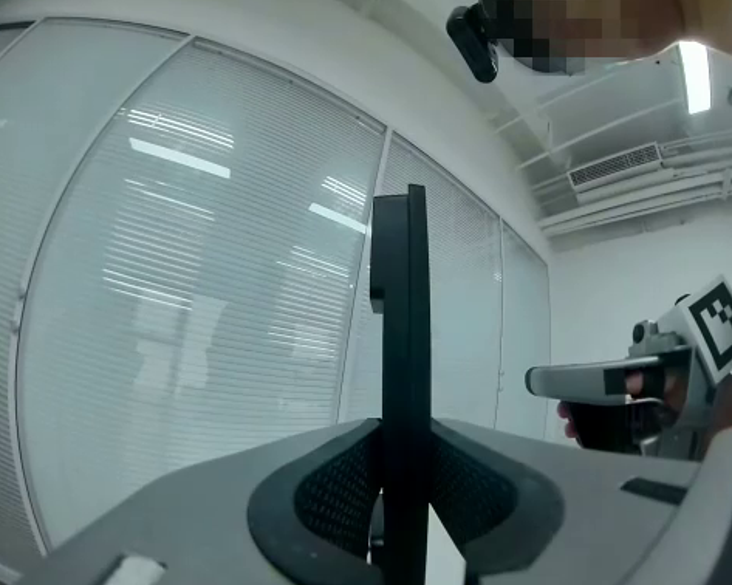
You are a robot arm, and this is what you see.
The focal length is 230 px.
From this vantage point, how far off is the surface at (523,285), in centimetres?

169.5 centimetres

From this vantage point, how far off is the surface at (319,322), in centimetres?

81.4 centimetres

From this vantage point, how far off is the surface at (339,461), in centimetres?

6.8 centimetres

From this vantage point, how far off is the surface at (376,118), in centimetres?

109.2 centimetres

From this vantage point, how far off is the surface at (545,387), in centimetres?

12.1 centimetres

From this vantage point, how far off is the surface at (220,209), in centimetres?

69.4 centimetres

